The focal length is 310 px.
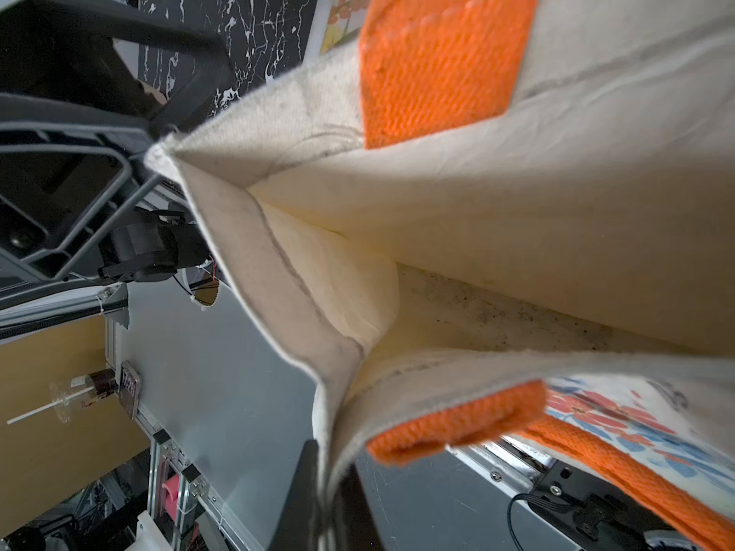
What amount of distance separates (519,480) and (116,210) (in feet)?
1.251

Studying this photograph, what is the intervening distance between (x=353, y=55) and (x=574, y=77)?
0.154 ft

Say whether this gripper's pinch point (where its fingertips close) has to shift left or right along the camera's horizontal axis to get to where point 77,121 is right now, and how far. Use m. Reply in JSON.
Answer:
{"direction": "left", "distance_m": 0.070}

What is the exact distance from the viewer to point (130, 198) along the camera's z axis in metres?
0.099

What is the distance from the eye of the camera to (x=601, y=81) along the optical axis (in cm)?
7.5

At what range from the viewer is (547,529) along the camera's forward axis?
0.313 meters

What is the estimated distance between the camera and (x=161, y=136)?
0.307 feet

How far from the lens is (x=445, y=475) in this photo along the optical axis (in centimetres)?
35.3

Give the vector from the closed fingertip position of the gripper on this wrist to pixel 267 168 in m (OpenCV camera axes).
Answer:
(-0.021, -0.084, 0.003)

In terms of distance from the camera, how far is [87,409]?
730 mm

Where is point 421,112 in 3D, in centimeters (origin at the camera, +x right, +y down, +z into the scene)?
(1.3, -3.7, 7.7)

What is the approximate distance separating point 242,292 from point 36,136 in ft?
0.242

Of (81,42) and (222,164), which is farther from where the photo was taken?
(81,42)

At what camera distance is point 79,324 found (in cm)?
70.0

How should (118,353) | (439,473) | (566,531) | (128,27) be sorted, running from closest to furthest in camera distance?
(128,27) < (566,531) < (439,473) < (118,353)

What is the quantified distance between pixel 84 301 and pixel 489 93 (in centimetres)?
88.9

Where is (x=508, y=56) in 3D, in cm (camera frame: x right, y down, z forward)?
(2.8, -4.1, 6.7)

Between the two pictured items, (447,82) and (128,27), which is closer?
(447,82)

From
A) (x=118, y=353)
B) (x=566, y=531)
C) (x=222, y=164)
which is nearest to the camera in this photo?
(x=222, y=164)

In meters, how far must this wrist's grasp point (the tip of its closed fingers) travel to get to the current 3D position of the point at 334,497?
0.026

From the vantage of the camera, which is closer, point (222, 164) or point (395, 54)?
point (395, 54)

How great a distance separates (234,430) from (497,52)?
61.5cm

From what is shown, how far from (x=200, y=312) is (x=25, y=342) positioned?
0.519 metres

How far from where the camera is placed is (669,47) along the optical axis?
2.71 inches

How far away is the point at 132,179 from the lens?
0.093 metres

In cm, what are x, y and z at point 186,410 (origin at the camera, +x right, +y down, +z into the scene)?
(-37.8, 26.2, 59.7)

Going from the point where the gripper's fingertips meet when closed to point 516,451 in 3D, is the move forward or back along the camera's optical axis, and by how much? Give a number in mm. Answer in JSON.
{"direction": "forward", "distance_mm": 221}
